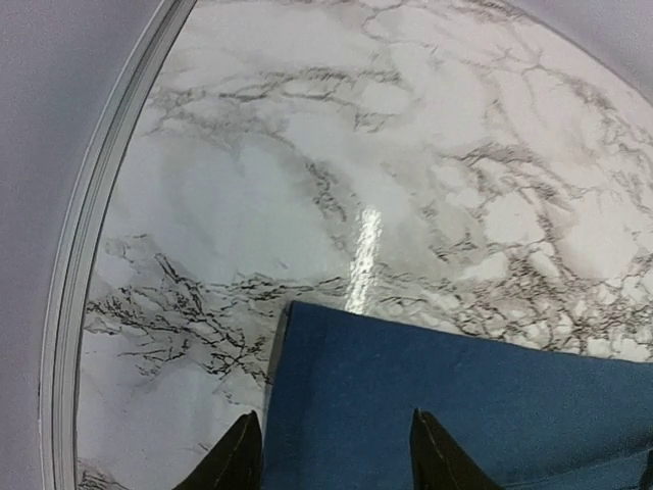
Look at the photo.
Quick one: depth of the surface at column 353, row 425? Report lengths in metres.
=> The surface at column 353, row 425 sits about 0.183 metres away.
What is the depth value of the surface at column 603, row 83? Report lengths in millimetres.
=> About 281 millimetres.
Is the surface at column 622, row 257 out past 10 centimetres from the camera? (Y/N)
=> Y.
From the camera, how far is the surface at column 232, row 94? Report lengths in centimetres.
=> It's 20.0 centimetres away.
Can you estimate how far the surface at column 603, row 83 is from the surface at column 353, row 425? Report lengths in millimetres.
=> It's about 435 millimetres.
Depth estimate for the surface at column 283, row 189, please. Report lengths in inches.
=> It's about 7.8 inches away.
